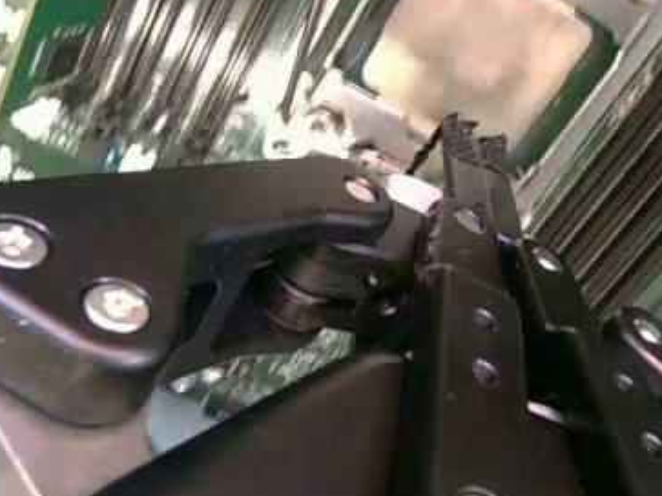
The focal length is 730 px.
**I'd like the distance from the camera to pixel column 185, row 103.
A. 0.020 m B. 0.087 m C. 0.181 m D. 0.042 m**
C.

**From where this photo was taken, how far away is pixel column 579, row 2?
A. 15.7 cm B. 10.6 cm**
A.

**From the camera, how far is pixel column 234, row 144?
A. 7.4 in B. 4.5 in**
A.

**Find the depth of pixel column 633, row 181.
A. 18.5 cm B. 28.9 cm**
A.

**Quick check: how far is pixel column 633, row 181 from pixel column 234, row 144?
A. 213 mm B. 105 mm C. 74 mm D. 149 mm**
B.

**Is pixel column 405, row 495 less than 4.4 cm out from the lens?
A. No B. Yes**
A.

